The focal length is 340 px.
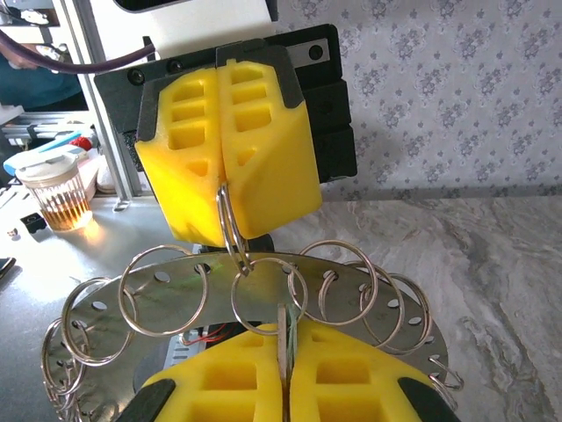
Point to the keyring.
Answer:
(207, 288)

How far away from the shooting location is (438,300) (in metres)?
0.500

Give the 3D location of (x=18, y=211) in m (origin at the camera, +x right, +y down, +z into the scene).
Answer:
(-0.533, 0.000, 0.686)

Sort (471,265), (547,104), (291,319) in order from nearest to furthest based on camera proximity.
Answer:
(291,319), (471,265), (547,104)

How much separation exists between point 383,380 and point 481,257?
60.3 centimetres

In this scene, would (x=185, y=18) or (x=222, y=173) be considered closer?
(x=222, y=173)

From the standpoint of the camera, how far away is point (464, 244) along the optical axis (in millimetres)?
599

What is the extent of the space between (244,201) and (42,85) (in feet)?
4.673

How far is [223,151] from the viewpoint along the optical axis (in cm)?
8.9

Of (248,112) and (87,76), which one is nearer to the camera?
(248,112)

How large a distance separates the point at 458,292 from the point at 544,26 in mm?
490

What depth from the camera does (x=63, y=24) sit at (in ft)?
1.780

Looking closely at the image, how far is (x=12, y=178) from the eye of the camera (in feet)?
2.617

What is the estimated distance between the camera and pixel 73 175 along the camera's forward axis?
595mm

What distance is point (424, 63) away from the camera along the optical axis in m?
0.619

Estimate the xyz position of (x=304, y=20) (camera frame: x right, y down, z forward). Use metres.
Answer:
(0.037, -0.319, 0.570)

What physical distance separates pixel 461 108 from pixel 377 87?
18.1 centimetres

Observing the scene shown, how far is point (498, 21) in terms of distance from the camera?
585 mm

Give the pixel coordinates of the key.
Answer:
(281, 329)
